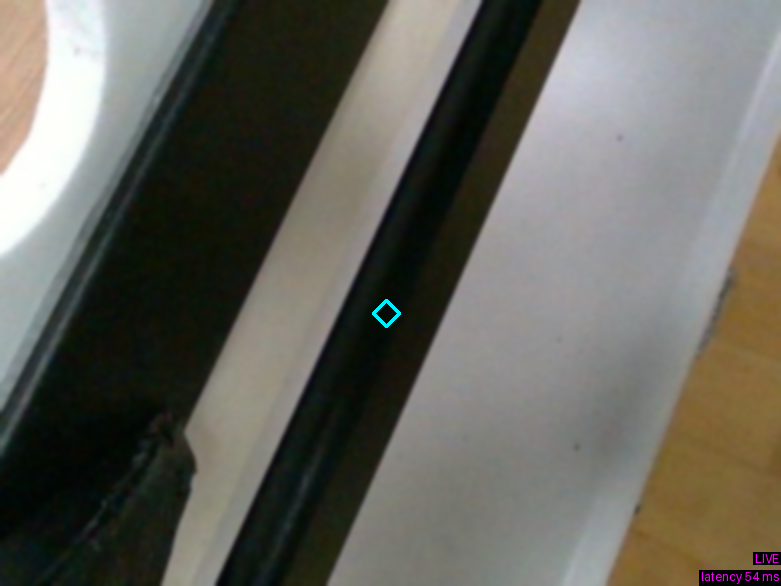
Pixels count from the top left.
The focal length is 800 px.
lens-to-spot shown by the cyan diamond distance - 10.0 centimetres
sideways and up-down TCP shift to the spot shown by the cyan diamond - 1.3 centimetres to the left and 1.4 centimetres up
